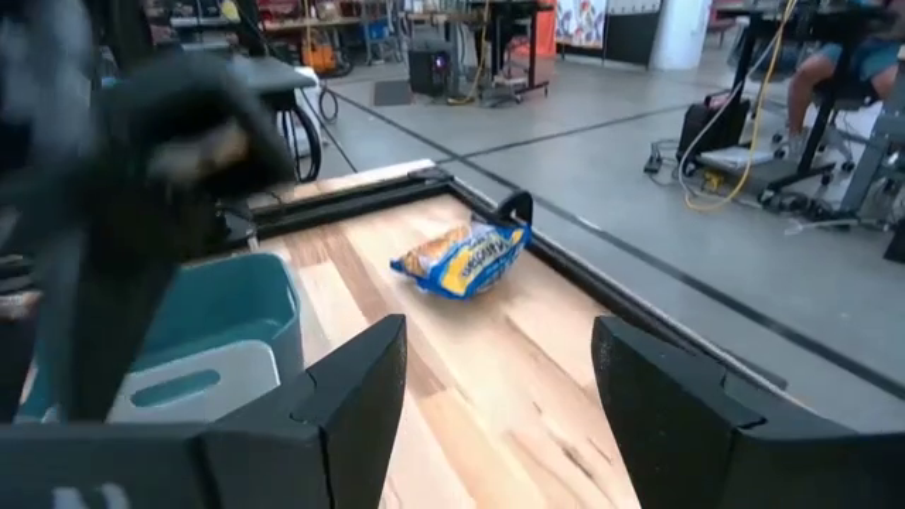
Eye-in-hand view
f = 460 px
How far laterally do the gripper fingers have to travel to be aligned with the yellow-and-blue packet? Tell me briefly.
From here, 0.015 m to the left.
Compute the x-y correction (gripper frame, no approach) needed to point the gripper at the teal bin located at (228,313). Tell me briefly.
It's 0.253 m to the left and 0.165 m down.
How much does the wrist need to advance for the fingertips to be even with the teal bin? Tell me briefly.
Approx. 0.325 m.
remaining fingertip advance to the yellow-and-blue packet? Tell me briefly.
Around 0.362 m forward.
